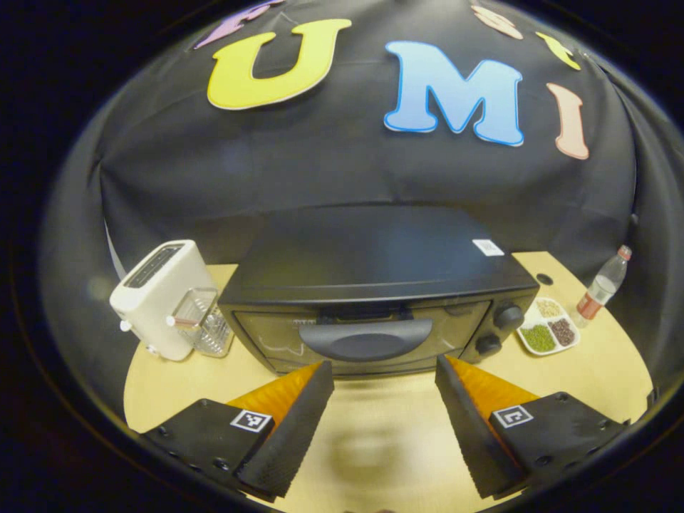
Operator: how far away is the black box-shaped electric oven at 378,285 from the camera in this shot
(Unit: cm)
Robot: 18.4 cm
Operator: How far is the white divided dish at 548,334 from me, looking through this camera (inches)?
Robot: 10.0 in
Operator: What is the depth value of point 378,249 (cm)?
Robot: 23.5 cm
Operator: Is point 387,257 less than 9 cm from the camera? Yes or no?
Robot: No
